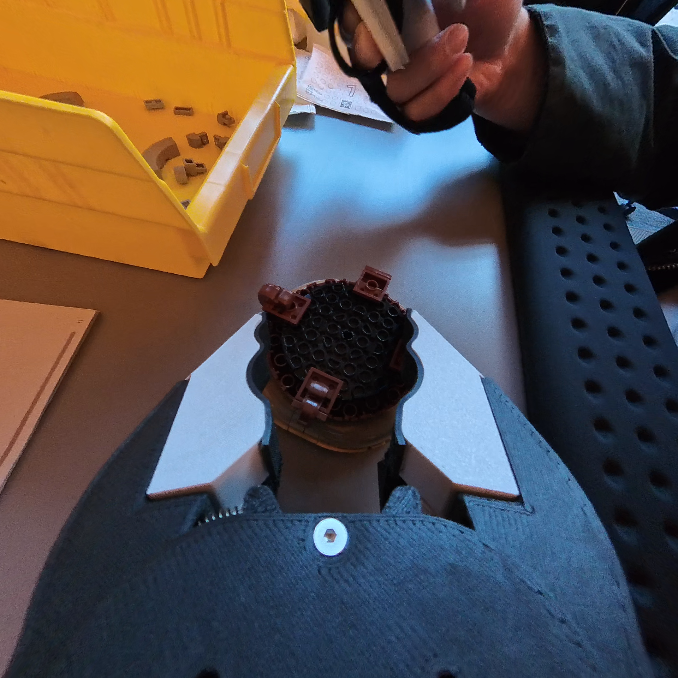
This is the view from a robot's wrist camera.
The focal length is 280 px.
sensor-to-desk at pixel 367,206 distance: 24 cm
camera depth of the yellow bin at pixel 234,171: 17 cm
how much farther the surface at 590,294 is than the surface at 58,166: 8 cm
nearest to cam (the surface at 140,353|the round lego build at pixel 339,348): the round lego build at pixel 339,348
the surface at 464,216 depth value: 25 cm
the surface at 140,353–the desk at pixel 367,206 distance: 20 cm
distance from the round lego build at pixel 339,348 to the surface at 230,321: 8 cm
